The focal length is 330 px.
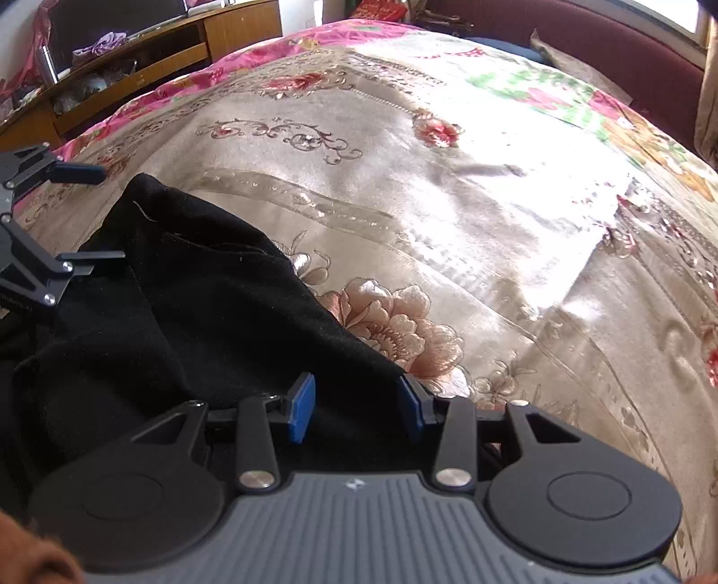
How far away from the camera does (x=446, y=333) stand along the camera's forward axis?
0.702 ft

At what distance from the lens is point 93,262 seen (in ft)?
0.606

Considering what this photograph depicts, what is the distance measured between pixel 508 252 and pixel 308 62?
0.560 metres

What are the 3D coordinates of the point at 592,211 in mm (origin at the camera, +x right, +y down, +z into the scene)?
(246, -92, 273)

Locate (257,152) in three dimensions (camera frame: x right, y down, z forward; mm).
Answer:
(-103, -160, 327)

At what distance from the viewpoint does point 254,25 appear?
960mm

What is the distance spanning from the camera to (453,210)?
28.0 cm

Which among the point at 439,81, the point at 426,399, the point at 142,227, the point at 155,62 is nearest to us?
the point at 426,399

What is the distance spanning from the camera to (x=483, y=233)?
0.263m

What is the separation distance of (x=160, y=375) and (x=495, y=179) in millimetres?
332

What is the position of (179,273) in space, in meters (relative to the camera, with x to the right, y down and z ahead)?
(-0.123, -0.020, 0.215)

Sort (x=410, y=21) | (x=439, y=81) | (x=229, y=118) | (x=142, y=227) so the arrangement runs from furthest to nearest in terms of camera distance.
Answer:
(x=410, y=21), (x=439, y=81), (x=229, y=118), (x=142, y=227)

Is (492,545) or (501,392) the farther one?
(501,392)

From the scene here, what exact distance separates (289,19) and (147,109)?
1.537 m

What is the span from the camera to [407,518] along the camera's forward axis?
47mm

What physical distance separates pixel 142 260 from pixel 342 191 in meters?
0.184

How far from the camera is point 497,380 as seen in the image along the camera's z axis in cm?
19.2

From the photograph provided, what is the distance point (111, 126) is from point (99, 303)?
0.567 m

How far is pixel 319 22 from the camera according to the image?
1.600m

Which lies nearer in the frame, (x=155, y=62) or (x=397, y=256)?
(x=397, y=256)

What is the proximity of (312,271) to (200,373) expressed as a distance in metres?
0.116

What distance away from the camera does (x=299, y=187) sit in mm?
299

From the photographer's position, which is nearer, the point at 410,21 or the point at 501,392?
the point at 501,392
